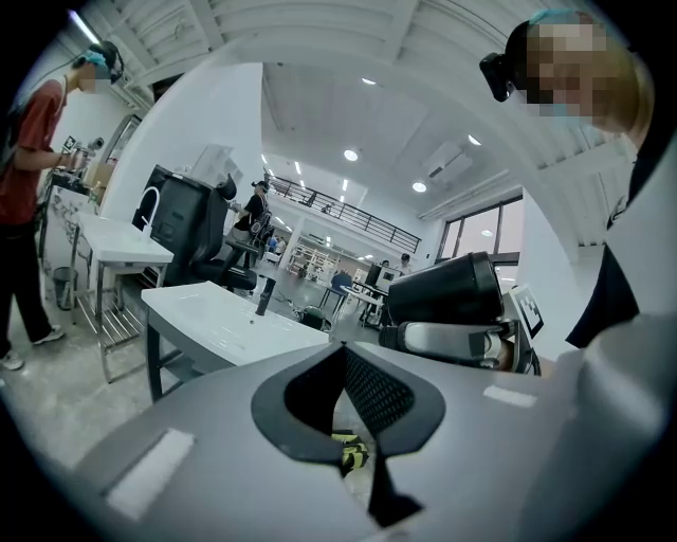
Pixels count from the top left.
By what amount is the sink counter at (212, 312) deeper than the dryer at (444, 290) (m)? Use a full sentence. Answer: With the dryer at (444, 290) set to zero depth, the sink counter at (212, 312) sits at 0.38 meters.
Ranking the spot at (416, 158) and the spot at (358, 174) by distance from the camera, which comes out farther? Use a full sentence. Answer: Checking the spot at (416, 158) against the spot at (358, 174), the farther from the camera turns out to be the spot at (358, 174).
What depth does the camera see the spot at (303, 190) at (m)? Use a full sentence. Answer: Seen from the camera, the spot at (303, 190) lies at a depth of 6.48 meters.
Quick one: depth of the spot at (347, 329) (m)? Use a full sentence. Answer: The camera is separated from the spot at (347, 329) by 2.46 meters.
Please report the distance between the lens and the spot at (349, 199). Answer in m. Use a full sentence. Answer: As far as I can tell, the spot at (349, 199) is 6.61 meters from the camera.
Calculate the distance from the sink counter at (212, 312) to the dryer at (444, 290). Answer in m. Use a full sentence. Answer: The Euclidean distance from the sink counter at (212, 312) to the dryer at (444, 290) measures 0.72 meters.
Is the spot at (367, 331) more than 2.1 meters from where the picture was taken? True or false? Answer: true
